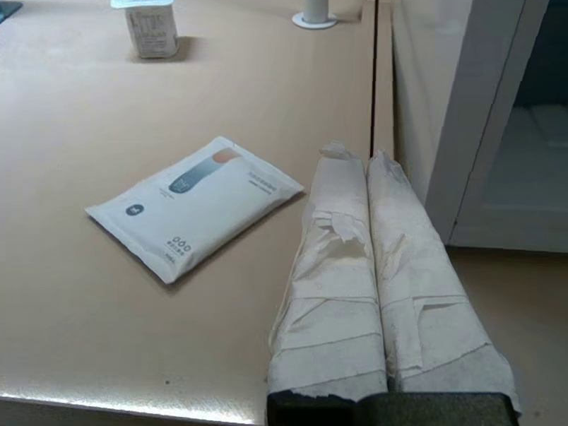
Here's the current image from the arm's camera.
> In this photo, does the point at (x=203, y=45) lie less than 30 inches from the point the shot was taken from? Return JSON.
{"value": true}
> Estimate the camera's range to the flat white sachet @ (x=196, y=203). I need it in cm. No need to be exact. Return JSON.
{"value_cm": 33}
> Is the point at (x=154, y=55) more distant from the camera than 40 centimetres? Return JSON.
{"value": true}
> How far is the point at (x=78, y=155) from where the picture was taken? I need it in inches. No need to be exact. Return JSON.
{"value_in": 15}
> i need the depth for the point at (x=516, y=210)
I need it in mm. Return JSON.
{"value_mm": 261}
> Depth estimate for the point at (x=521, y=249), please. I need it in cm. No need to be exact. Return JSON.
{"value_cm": 28}
